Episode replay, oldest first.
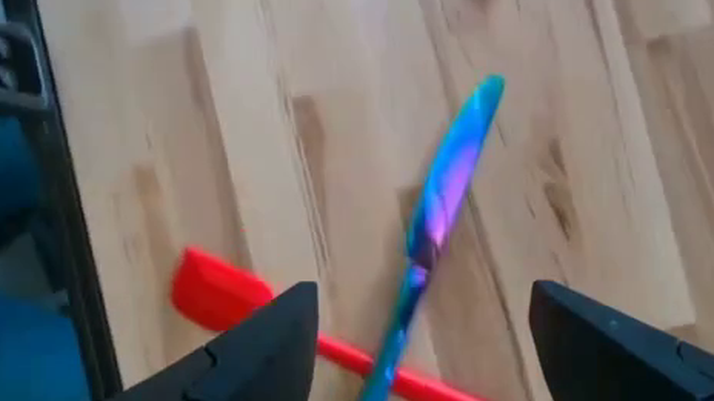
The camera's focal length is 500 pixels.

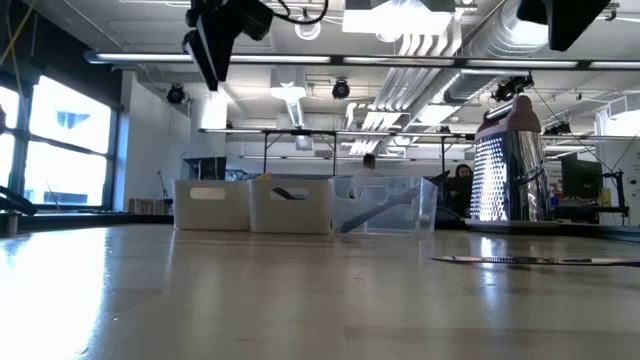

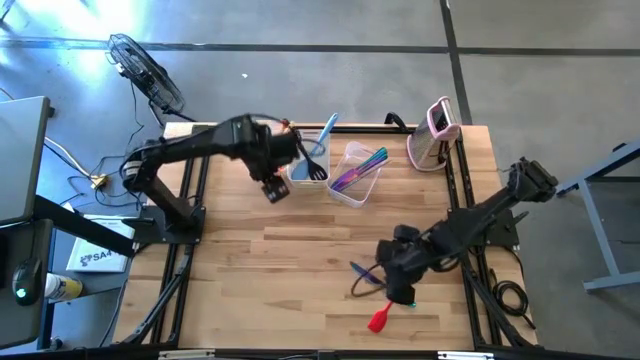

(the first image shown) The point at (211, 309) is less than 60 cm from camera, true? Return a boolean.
True
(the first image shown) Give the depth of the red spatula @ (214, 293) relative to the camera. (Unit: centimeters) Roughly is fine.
Around 28 cm.
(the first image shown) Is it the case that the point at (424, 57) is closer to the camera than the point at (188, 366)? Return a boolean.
False
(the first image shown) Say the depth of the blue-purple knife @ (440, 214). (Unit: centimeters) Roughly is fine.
Around 26 cm.
